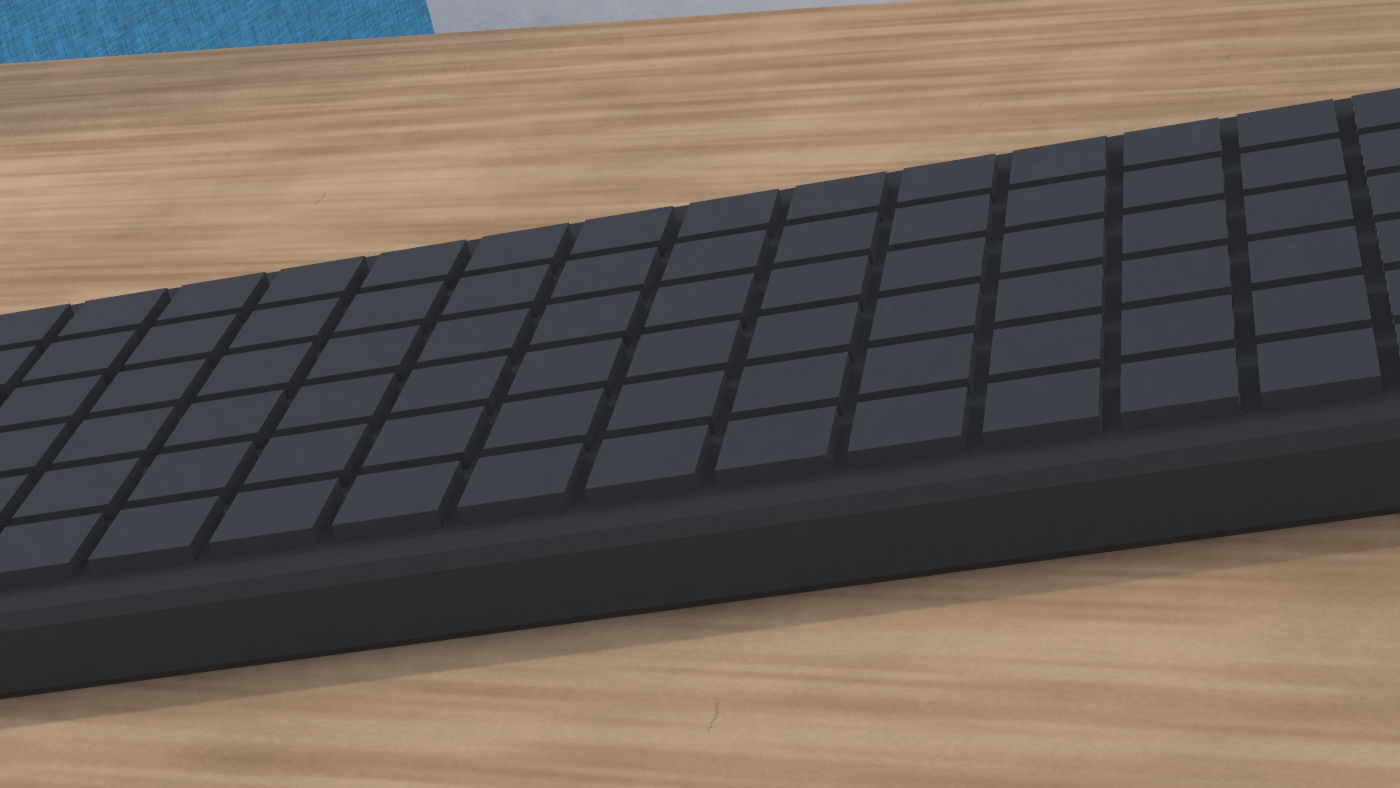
- Distance between pixel (654,745) and the keyboard seen at (711,402) please
[m] Digits only.
= 0.070
- I'd like the distance from the camera to the keyboard seen at (711,402). [m] Digits only.
= 0.444
- Let me know the depth of pixel (400,347). [m] Digits only.
= 0.492
- Would you say pixel (737,464) or pixel (347,372) is farther from the camera?
= pixel (347,372)
- Let me know the depth of pixel (654,745). [m] Digits only.
= 0.390
- Say the depth of pixel (1067,445). [m] Digits only.
= 0.411
- Estimate the camera's range to pixel (558,604). [m] Digits only.
= 0.423
- Any idea how far pixel (347,372) is from pixel (1058,547)? [m] Digits only.
= 0.134
